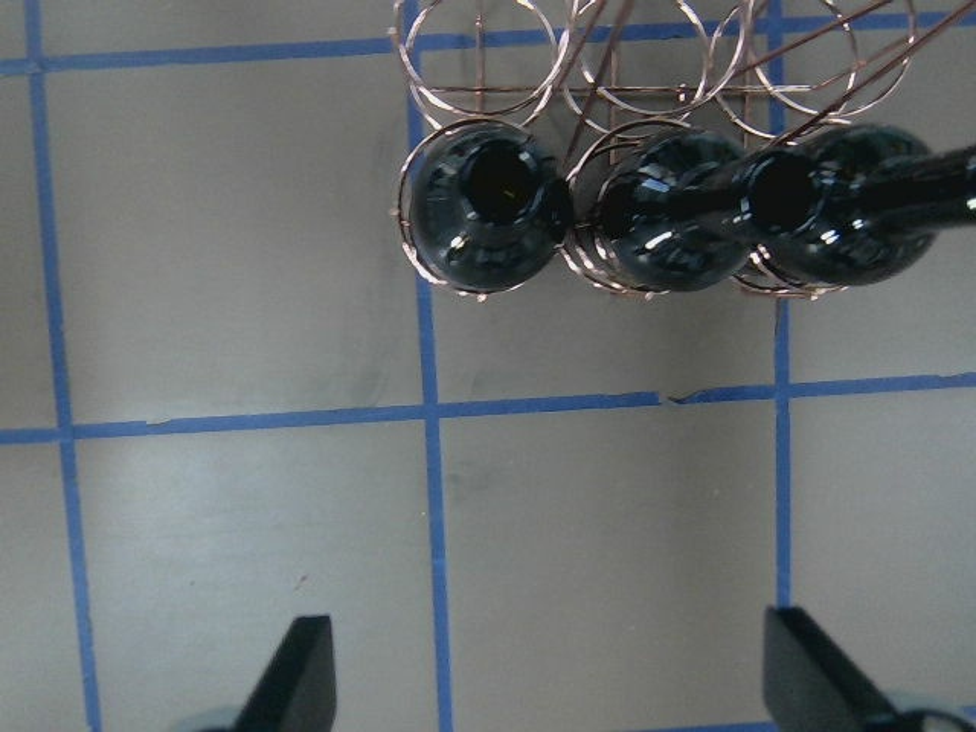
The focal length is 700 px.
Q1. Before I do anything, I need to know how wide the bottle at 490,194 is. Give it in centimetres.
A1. Roughly 7.0 cm.

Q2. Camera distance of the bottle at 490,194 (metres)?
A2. Somewhere near 0.284 m.

